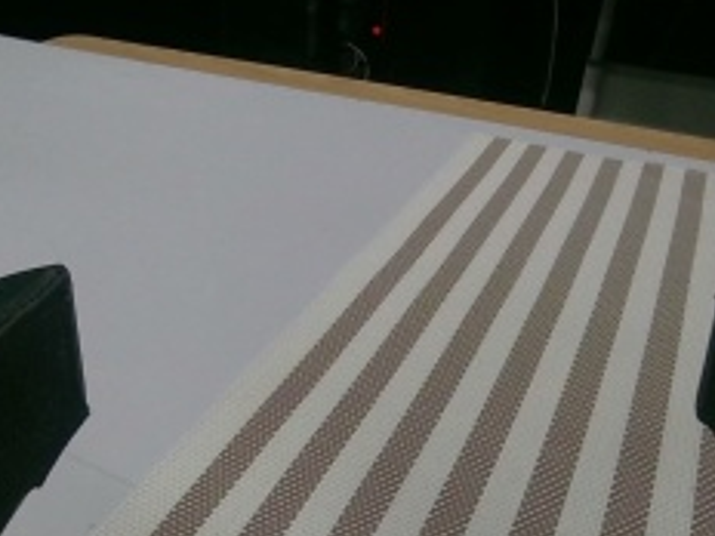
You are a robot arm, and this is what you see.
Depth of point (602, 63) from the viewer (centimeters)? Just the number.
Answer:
161.8
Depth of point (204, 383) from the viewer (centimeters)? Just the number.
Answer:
24.1
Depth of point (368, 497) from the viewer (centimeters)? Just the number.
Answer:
19.9
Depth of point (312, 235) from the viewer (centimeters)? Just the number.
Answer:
32.9
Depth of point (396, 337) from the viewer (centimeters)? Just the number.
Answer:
26.4
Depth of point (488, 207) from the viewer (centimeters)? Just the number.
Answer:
35.4
